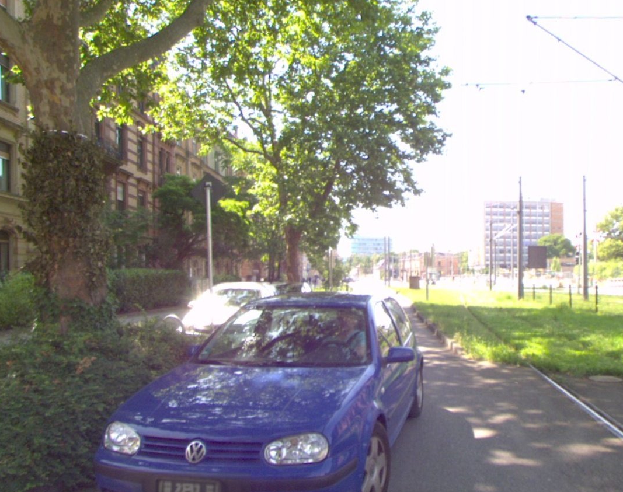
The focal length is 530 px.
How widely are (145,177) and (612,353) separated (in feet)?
112

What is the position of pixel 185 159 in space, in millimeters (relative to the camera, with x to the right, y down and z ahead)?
(-10044, -7039, 45945)

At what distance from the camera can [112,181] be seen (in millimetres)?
33551

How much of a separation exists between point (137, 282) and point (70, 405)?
17.6 meters

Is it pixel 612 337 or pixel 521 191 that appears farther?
pixel 521 191

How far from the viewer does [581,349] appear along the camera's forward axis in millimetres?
10633

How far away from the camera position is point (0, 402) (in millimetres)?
4728

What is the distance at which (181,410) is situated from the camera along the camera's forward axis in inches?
140

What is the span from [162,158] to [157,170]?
2037 millimetres

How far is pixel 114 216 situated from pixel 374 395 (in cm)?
2585

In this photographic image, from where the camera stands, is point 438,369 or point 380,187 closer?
point 438,369

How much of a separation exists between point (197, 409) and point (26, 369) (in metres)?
2.70

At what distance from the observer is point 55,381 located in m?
5.10

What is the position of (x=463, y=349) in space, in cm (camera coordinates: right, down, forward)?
(311, 208, 1029)

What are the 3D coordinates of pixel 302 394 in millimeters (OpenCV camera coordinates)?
(-42, 1008, 3551)

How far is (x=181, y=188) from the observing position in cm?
3006

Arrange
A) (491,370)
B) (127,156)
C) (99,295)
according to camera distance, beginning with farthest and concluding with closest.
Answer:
(127,156) → (491,370) → (99,295)

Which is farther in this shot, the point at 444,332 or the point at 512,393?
the point at 444,332

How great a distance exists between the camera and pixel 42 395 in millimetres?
4908

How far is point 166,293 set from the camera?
24.8 meters

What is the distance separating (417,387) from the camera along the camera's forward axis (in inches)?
218

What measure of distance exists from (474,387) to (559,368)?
69.7 inches

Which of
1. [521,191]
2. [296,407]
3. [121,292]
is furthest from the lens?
[521,191]
